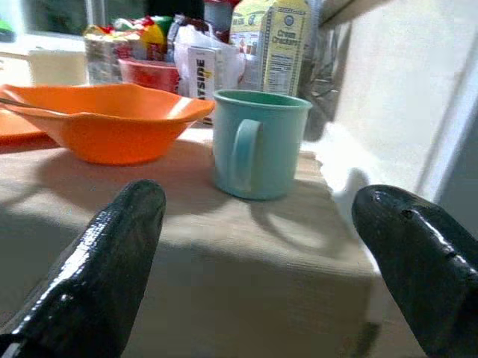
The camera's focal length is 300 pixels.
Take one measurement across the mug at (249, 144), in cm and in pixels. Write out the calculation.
Physical span ≈ 7.0 cm
Edges: (213, 141), (299, 149)
Span in pixels = √((299 - 213)² + (149 - 141)²) = 86 px
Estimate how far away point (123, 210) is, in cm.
7.5
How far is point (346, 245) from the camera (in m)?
0.194
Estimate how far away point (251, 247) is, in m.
0.183
